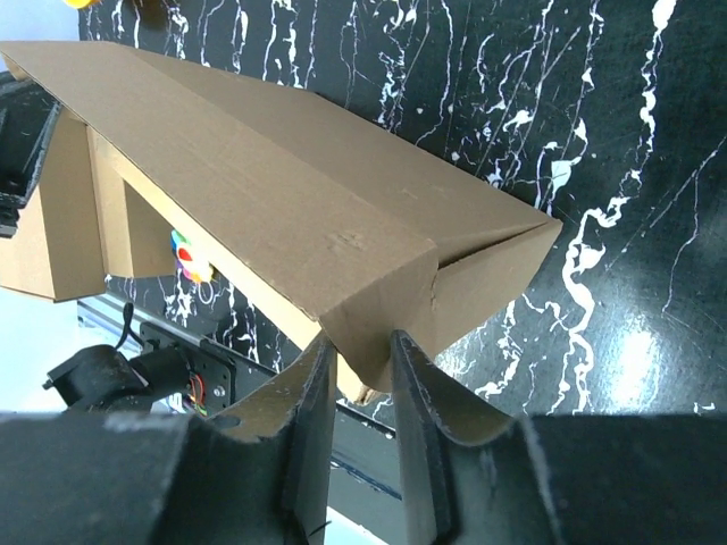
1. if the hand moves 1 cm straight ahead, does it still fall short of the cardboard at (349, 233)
yes
